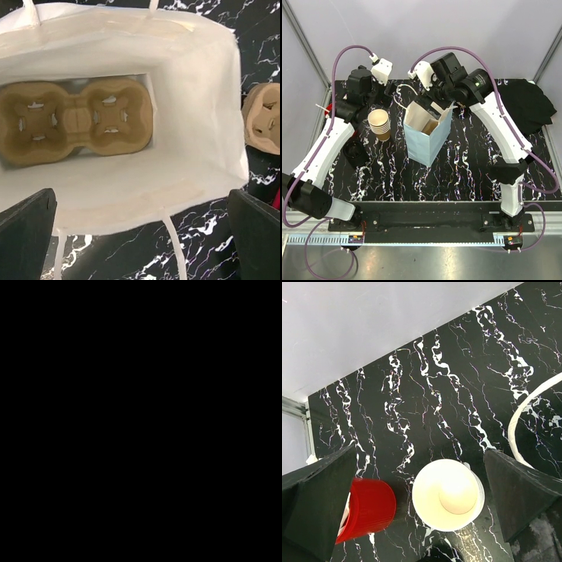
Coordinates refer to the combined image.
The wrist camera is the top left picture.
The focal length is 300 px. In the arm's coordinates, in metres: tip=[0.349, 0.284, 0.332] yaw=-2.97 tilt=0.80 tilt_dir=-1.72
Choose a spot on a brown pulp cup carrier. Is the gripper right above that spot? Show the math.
Brown pulp cup carrier: pixel (72, 118)
Spot straight below the gripper: (79, 143)
Error right in the image: about -0.009 m
Error up in the image: about 0.033 m
Image right, in the arm's axes = (cos(yaw), sin(yaw)) = (cos(-2.97), sin(-2.97)) = (-0.985, -0.171)
Image up, in the arm's axes = (-sin(yaw), cos(yaw)) = (0.171, -0.985)
Move = error right * image right + error up * image up = -0.009 * (-0.985, -0.171) + 0.033 * (0.171, -0.985) = (0.015, -0.031) m
New position = tip + move = (0.349, 0.284) + (0.015, -0.031) = (0.364, 0.253) m
Length of the move = sqrt(0.015^2 + (-0.031)^2) = 0.034 m
Lined up (within 0.02 m)? 0.034 >= 0.02, so no
